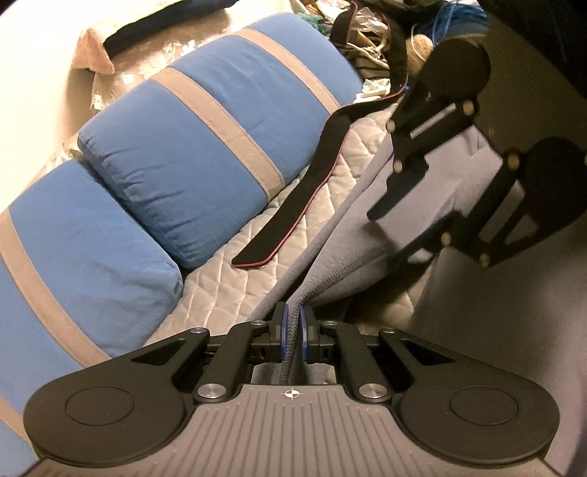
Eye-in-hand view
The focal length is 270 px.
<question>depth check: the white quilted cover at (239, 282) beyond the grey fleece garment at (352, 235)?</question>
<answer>Yes.</answer>
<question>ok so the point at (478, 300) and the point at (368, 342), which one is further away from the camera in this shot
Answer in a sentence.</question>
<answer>The point at (478, 300) is farther.</answer>
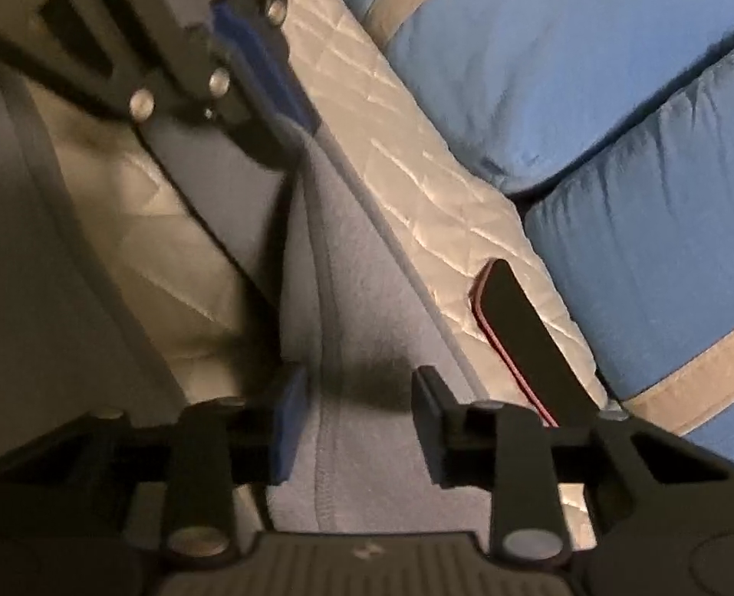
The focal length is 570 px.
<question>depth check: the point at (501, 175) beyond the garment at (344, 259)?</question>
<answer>Yes.</answer>
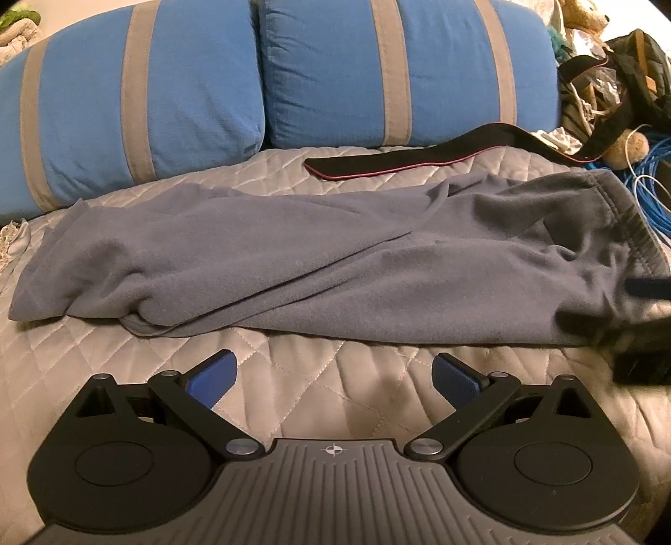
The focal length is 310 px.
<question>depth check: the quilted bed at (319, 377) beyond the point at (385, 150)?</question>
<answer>No.</answer>
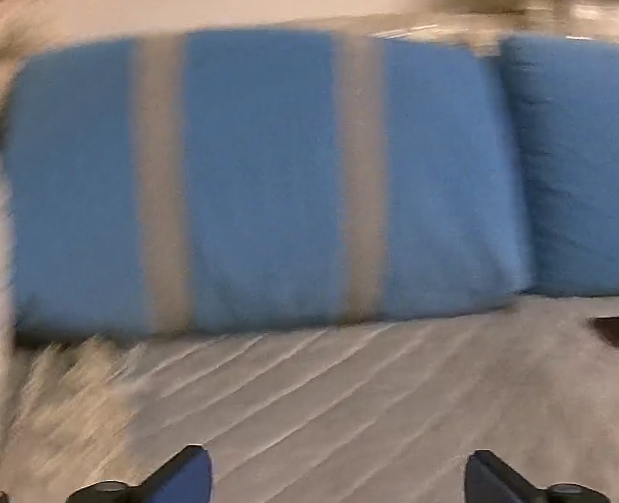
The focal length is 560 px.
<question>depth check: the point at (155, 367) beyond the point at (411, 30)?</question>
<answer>No.</answer>
